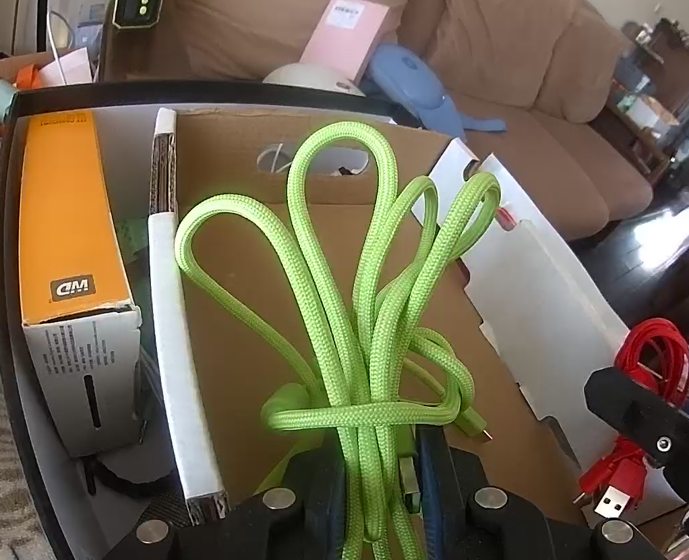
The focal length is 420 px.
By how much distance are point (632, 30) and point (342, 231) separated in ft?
8.353

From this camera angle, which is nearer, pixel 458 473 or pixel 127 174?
pixel 458 473

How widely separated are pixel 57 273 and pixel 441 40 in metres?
1.105

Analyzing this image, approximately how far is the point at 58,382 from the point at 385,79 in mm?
744

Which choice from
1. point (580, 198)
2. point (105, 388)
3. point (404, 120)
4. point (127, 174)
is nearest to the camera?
point (105, 388)

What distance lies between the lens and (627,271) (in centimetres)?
175.7

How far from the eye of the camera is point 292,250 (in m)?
0.098

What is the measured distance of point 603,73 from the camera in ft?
4.353

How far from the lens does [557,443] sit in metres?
0.191

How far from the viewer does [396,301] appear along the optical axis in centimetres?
9.7

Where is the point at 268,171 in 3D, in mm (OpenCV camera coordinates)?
(-42, -60, 223)

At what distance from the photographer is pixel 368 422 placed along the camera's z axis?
87 mm

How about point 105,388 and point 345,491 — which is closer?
point 345,491

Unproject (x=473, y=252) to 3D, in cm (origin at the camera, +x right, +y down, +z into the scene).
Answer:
(7.9, -1.7, 24.6)

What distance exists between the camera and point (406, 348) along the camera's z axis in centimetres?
9.8

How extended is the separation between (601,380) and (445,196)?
164mm

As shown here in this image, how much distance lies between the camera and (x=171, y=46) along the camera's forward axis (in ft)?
1.277

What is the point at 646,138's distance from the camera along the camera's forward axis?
1450 mm

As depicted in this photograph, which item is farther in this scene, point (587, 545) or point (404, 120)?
point (404, 120)

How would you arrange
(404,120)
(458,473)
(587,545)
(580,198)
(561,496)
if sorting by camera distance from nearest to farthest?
1. (587,545)
2. (458,473)
3. (561,496)
4. (404,120)
5. (580,198)

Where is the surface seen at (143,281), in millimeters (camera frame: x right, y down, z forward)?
(-103, -1, 196)

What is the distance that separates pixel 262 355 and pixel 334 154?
127 millimetres

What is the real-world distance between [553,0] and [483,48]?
36.8 cm
